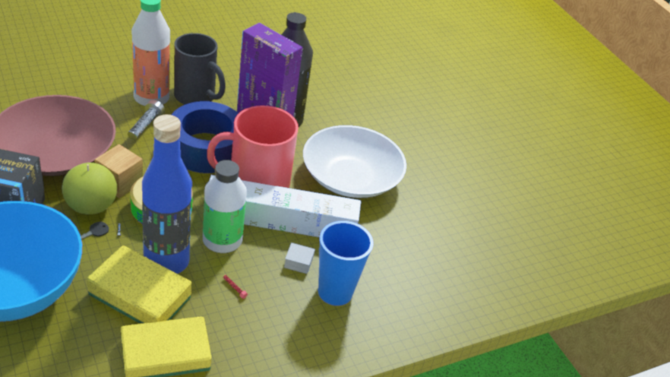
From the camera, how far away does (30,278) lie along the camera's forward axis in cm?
103.8

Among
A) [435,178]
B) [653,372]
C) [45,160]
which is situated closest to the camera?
[653,372]

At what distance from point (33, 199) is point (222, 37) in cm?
53.4

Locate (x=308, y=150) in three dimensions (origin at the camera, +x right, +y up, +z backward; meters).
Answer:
(-0.041, 0.057, -1.258)

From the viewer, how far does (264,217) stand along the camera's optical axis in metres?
1.151

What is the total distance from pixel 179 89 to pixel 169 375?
531 mm

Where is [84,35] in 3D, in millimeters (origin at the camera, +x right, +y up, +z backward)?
(-441, 270, -1451)

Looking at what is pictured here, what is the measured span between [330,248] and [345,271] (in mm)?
57

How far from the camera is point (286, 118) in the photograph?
47.28 inches

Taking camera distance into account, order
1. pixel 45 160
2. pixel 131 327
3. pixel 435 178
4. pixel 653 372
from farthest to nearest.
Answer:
pixel 435 178 > pixel 45 160 > pixel 131 327 > pixel 653 372

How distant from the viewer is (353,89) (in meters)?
1.445

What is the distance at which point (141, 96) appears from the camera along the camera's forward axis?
51.95 inches

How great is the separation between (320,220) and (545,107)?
559 millimetres

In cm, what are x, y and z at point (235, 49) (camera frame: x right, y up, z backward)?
(-17.8, 25.0, -148.4)

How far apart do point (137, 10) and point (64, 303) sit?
69.9 centimetres

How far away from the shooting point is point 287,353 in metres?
1.014

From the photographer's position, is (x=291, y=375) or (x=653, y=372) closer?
(x=653, y=372)

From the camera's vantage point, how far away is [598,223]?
1274mm

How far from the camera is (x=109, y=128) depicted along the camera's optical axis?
1228 mm

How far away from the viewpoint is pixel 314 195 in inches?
45.75

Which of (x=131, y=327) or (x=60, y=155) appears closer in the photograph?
(x=131, y=327)

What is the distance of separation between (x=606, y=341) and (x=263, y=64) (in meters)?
1.090

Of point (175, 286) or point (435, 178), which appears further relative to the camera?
point (435, 178)
